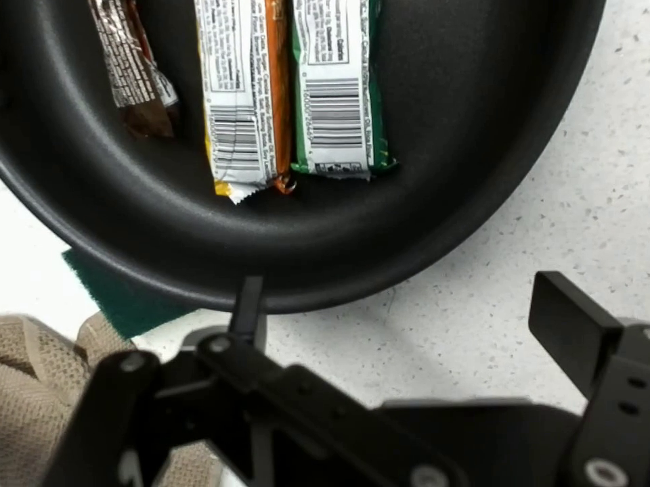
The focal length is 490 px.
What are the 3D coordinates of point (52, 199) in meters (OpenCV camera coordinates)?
(-0.138, -0.022, 0.245)

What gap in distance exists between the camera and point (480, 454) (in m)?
0.083

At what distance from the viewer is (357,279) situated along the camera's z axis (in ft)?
0.739

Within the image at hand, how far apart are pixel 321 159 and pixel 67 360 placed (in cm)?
23.5

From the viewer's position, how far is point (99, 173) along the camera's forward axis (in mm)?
269

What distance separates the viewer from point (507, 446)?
85 mm

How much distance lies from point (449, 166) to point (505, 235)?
54 millimetres

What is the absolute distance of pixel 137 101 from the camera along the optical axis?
0.236 metres

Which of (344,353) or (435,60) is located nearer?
(435,60)

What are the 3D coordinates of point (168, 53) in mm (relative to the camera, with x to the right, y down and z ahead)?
(-82, -99, 253)

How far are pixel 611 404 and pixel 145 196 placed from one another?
0.247 meters

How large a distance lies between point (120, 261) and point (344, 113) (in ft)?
0.440

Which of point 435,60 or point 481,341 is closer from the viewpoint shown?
point 435,60

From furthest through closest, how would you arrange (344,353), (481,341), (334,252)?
1. (344,353)
2. (481,341)
3. (334,252)

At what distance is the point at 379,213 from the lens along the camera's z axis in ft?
0.827

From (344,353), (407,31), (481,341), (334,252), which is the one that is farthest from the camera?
(344,353)

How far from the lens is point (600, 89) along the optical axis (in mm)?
224

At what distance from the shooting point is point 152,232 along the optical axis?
0.268 meters

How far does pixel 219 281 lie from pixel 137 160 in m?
0.086

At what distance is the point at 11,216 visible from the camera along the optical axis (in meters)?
0.325

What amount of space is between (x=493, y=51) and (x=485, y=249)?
0.100m

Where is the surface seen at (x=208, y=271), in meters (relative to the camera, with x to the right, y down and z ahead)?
(-0.061, 0.015, 0.256)

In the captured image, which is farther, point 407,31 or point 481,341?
point 481,341
